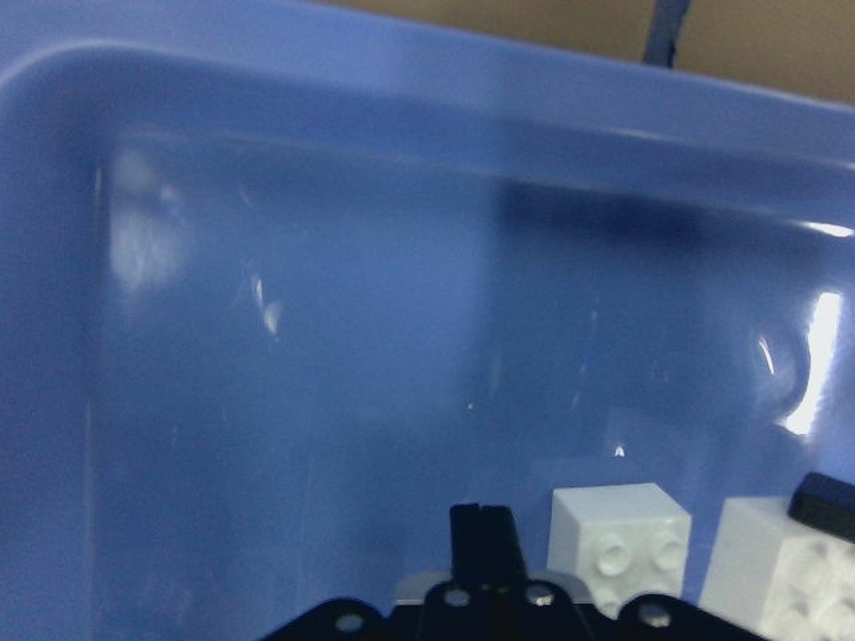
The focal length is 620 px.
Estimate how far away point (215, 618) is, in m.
0.17
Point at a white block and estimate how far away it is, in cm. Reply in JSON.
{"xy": [619, 537], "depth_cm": 16.1}
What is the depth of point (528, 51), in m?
0.12
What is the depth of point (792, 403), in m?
0.19
